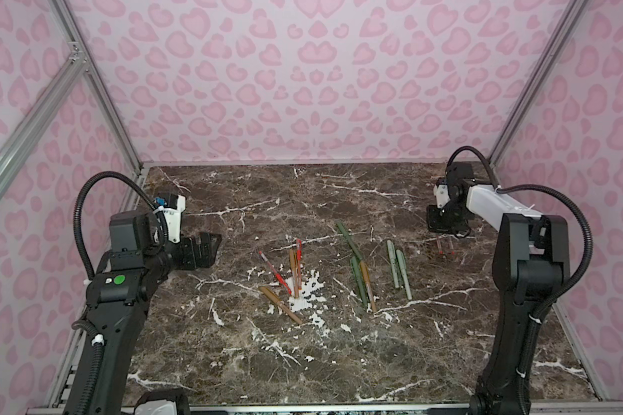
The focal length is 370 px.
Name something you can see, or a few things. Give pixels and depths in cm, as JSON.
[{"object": "gold pen", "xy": [264, 288], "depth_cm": 94.4}, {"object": "gold pen thin", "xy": [364, 265], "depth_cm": 98.4}, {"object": "dark green pen short", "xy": [356, 267], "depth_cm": 97.7}, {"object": "gold pen", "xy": [293, 255], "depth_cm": 100.2}, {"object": "dark green pen long", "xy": [338, 222], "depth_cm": 107.1}]
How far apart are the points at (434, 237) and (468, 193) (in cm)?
28.4
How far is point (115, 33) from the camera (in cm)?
93.9
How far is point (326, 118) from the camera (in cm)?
113.9
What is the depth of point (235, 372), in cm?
82.5
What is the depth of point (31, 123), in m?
0.765
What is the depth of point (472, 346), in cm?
85.6
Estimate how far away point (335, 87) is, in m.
1.063
